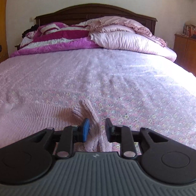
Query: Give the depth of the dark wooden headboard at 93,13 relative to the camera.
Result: 147.9 centimeters
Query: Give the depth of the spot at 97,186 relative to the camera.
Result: 3.6 centimeters
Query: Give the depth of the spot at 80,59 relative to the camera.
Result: 64.1 centimeters
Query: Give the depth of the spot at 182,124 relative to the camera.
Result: 22.1 centimeters
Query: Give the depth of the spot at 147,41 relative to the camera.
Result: 95.1 centimeters
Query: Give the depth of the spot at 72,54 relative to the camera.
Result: 79.0 centimeters
